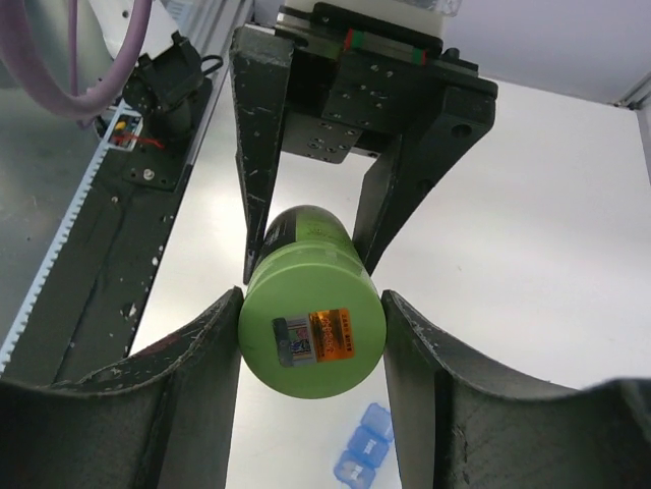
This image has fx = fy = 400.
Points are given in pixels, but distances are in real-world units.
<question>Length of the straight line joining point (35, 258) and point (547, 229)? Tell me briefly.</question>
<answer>About 26.9 inches, straight-line.</answer>
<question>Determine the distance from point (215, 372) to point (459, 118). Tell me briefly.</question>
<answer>About 4.7 inches apart.</answer>
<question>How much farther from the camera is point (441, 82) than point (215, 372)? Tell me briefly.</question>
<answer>Something like 1.8 inches.</answer>
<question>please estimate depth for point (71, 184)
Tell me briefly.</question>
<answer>Its depth is about 20.2 inches.</answer>
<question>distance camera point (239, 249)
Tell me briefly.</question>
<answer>Somewhere near 20.2 inches.</answer>
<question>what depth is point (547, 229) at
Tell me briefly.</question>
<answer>About 22.9 inches.</answer>
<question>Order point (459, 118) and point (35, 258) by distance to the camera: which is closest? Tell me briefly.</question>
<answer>Point (459, 118) is closest.</answer>
